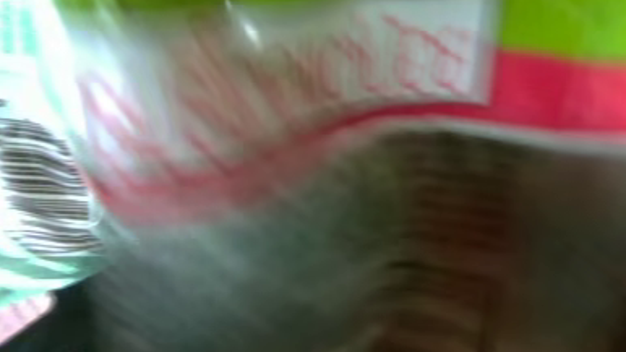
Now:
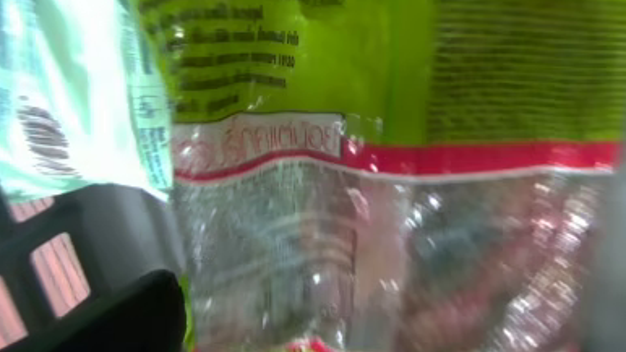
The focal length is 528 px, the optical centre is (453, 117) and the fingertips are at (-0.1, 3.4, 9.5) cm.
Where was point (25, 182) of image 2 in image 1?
[1, 271]
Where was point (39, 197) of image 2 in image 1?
[27, 296]
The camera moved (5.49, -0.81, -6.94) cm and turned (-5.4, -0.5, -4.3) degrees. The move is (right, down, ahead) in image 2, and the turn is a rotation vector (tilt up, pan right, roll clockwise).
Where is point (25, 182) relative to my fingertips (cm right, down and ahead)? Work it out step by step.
Same point in image 1: (1, 271)
Lens distortion: small, but the point shifts too little to triangulate reliably
Depth by eye ≈ 15.5 cm
Right of the camera ≈ -12.8 cm
Down from the camera ≈ 1.9 cm
Offset = (right, down, depth) - fingertips = (-12.8, 1.9, 15.5) - (-0.1, 3.4, 9.5) = (-12.7, -1.5, 6.0) cm
Between the fingers? no
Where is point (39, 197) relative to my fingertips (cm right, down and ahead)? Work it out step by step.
Same point in image 1: (27, 296)
Lens distortion: small
With the camera's turn undone = (27, 296) rotated by (5.4, 0.5, 4.3) degrees = (35, 210)
Parallax in y = 210 - 197 = 13 px
Pixels from centre = 210 - 117 = 93 px
Depth = (focal length * move down - pixels from centre * move ahead) / parallax = (528 * (-0.81) - 93 * (-6.94)) / 13 = (-427.68 - (-645.42)) / 13 = 217.74 / 13 = 16.7 cm
Right of the camera ≈ -13.3 cm
Down from the camera ≈ 2.5 cm
Offset = (right, down, depth) - fingertips = (-13.3, 2.5, 16.7) - (-0.1, 3.4, 9.5) = (-13.2, -0.9, 7.2) cm
Between the fingers? no
